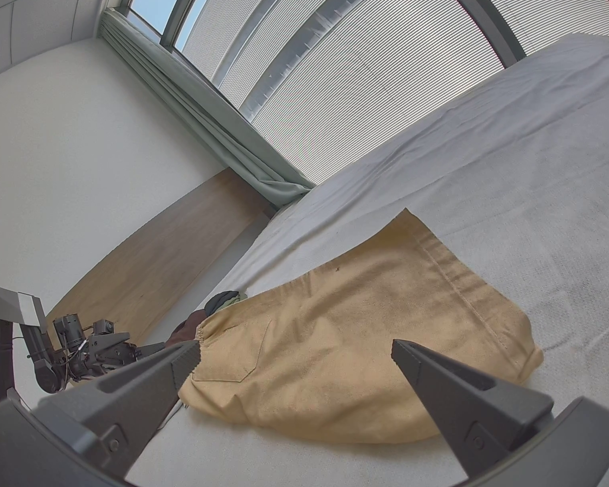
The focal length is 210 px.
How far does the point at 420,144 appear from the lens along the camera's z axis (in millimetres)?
506

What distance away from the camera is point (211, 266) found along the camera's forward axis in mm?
1036

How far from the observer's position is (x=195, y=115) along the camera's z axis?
1079mm

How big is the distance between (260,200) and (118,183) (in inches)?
35.00

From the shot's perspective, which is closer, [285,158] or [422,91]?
[422,91]

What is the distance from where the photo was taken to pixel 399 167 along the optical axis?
0.493m

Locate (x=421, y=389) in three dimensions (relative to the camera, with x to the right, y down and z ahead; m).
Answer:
(0.047, 0.059, 0.067)

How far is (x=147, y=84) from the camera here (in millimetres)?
1036

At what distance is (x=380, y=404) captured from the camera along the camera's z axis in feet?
0.398

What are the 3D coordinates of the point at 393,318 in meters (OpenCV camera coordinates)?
(0.084, 0.071, 0.181)

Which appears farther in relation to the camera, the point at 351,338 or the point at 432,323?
the point at 351,338

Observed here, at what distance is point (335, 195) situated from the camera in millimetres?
725

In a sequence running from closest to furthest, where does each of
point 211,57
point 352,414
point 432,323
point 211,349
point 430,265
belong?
point 352,414 < point 432,323 < point 430,265 < point 211,349 < point 211,57

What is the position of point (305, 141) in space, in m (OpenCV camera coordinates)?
(0.008, -0.591, 1.131)

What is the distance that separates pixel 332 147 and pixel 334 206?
644mm

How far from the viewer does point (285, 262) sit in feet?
1.779

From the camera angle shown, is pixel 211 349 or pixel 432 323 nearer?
pixel 432 323

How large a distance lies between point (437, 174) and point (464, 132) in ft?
0.565

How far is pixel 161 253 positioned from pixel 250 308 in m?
0.778

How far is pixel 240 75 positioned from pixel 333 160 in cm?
78.6

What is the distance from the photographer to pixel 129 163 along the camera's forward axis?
2.963 feet

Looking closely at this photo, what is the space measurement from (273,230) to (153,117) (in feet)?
3.889

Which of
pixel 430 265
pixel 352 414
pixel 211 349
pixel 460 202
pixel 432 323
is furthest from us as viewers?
pixel 211 349
